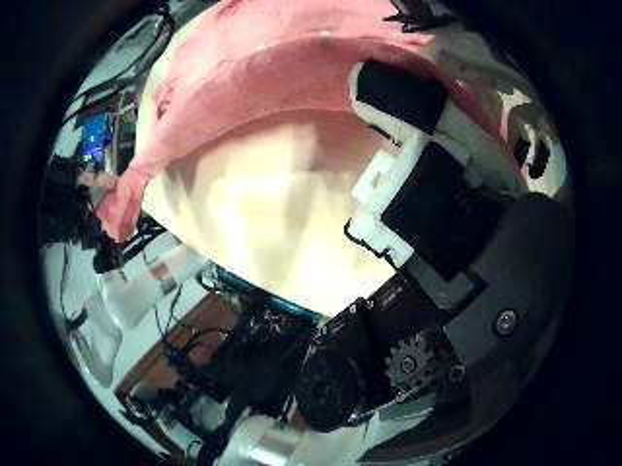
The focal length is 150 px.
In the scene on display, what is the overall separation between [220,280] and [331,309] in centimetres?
35.6

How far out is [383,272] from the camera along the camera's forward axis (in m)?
0.164

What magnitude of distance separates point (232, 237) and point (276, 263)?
3.53 inches

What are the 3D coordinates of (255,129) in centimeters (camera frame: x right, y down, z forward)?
(-6.0, -11.8, 14.7)

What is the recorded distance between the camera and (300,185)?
0.518ft

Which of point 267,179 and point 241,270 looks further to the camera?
point 241,270

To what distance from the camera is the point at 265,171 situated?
0.541 ft

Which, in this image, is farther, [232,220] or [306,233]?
[232,220]

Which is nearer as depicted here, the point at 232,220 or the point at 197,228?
the point at 232,220

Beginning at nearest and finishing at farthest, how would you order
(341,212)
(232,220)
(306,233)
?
(341,212), (306,233), (232,220)

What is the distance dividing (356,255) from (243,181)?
0.171m

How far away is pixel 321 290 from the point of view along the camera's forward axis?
20.8 cm

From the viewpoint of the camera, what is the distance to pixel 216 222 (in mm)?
231

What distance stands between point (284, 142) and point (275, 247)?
0.449 feet

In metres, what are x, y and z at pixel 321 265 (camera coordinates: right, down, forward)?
(0.021, 0.048, 0.190)

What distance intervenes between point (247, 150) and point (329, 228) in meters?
0.138

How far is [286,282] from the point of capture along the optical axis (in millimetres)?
227

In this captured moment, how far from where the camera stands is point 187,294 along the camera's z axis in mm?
1282

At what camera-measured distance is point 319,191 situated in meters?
0.153

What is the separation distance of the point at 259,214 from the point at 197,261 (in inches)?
11.41

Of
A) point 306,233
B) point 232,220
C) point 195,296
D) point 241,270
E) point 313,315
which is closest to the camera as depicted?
point 306,233

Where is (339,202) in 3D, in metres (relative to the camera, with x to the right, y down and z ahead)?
(0.035, -0.028, 0.151)

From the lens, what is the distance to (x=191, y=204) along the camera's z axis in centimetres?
24.2
